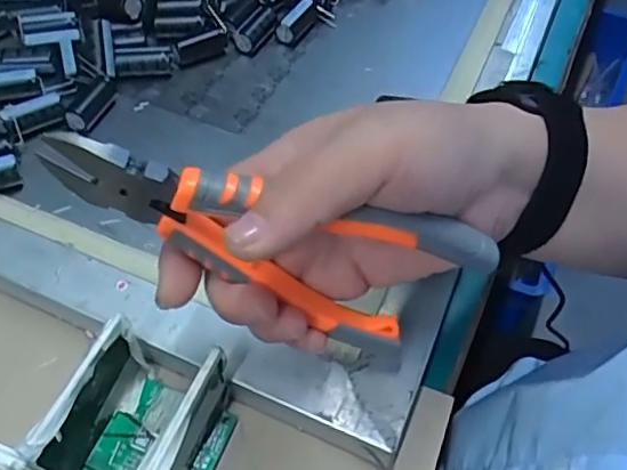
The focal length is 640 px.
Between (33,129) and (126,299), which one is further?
(33,129)

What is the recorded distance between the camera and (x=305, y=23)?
1.583 feet

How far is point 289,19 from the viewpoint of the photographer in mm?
476

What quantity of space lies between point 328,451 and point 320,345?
0.207 ft

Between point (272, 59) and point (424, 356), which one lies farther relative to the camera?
point (272, 59)

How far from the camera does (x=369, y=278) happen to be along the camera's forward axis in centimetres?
26.6

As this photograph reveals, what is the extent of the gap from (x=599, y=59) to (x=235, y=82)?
138.4 cm

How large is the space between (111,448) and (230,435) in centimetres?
5.2

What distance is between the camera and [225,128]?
0.410 metres

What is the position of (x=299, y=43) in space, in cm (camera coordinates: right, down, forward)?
(-1.0, -14.1, 46.8)

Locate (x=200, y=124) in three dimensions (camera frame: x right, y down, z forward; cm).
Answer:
(-7.3, -7.1, 40.6)

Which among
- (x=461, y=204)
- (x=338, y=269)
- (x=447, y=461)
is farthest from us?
(x=447, y=461)

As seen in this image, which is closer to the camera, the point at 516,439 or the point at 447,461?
the point at 516,439

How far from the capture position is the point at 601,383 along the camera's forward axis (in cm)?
23.9

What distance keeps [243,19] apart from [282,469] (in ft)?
1.073

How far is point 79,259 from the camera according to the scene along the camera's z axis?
31.7 centimetres

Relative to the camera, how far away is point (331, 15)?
1.590 feet

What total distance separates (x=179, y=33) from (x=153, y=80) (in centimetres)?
4.9

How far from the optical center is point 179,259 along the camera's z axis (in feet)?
0.751

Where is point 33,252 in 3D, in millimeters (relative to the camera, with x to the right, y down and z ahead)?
(-142, 9, 317)

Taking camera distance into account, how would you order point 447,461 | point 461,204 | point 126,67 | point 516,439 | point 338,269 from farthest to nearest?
1. point 126,67
2. point 447,461
3. point 516,439
4. point 338,269
5. point 461,204

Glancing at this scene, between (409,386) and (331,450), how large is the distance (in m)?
0.045

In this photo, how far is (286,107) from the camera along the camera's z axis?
16.63 inches
